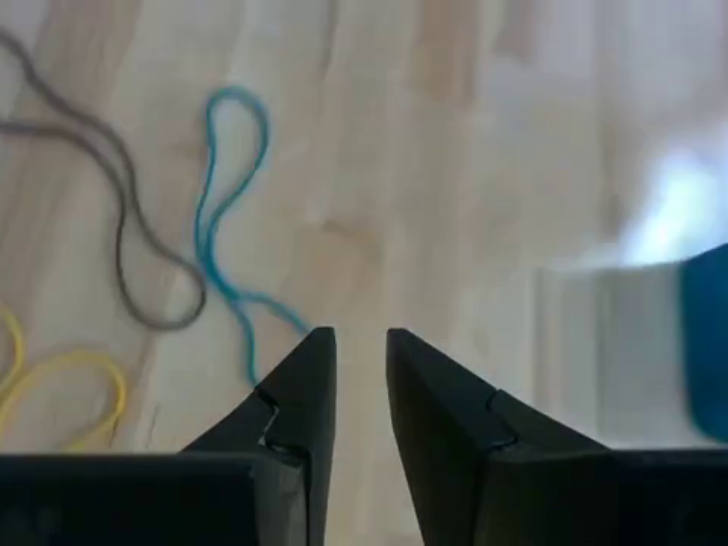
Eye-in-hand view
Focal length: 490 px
Q: Is the surface at (646, 194) at a shallower depth than the surface at (281, 257)?
(A) Yes (B) No
A: (B) No
Q: What distance separates the surface at (76, 232) from the camera?
(A) 13.9 in (B) 3.5 in (C) 1.8 in (D) 7.0 in
A: (D) 7.0 in
Q: Estimate how far from the lens the surface at (375, 343) is.
(A) 3.2 in (B) 8.7 in (C) 5.2 in (D) 14.4 in
A: (B) 8.7 in
Q: Depth estimate for the surface at (473, 79), please.
(A) 18.7 in (B) 11.3 in (C) 6.9 in (D) 4.2 in
A: (B) 11.3 in
Q: What's the z-distance of the surface at (448, 143) from the camera?
(A) 10.5 in (B) 19.3 in (C) 5.7 in
A: (A) 10.5 in
Q: Estimate, in the real 3D scene, the distance from the surface at (646, 194) to the surface at (375, 343).
(A) 8.7 in (B) 17.1 in
A: (A) 8.7 in
